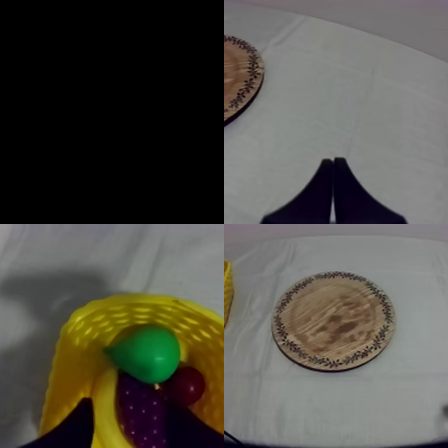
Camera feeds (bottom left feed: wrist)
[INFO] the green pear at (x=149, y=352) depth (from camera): 0.263 m
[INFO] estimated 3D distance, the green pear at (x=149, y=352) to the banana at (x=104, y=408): 0.095 m
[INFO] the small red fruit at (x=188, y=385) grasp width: 0.047 m
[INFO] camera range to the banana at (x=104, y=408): 0.286 m
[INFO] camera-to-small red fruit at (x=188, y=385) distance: 0.273 m
